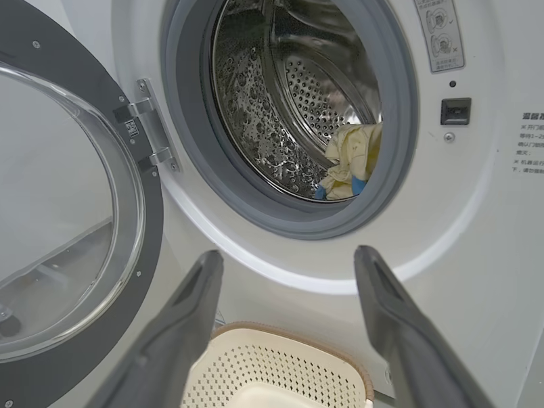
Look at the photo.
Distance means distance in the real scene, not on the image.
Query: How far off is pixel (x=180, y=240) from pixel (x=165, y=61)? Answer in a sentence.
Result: Taking depth into account, pixel (x=165, y=61) and pixel (x=180, y=240) are 31.0cm apart.
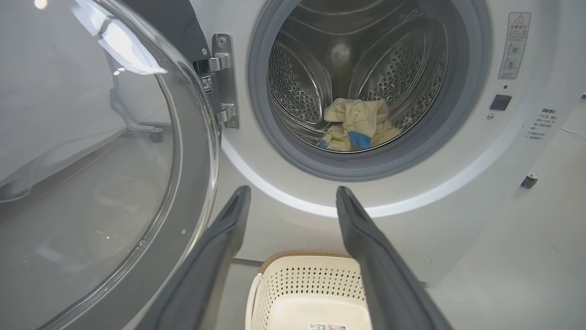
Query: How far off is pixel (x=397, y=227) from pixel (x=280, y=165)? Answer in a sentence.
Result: Taking depth into account, pixel (x=280, y=165) and pixel (x=397, y=227) are 25.9cm apart.
